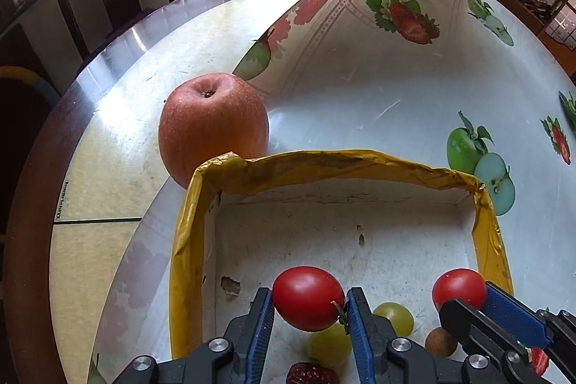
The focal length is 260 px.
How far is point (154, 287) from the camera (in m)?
0.142
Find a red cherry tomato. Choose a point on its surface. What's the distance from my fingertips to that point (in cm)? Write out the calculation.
Where the fingertips would meet: pixel (307, 296), depth ≈ 13.1 cm
Red cherry tomato: pixel (304, 293), depth ≈ 10.8 cm
Forward = object depth − fingertip depth = 10.8 − 13.1 = -2.3 cm
Right of the fingertips ≈ -0.1 cm
Down from the fingertips ≈ -0.7 cm
Distance = √(forward² + right² + down²) = √((-2.3)² + (-0.1)² + (-0.7)²) = 2.4 cm
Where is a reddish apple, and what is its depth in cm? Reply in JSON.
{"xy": [214, 114], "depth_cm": 11.5}
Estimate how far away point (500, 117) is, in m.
0.200
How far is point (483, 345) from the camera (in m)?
0.087
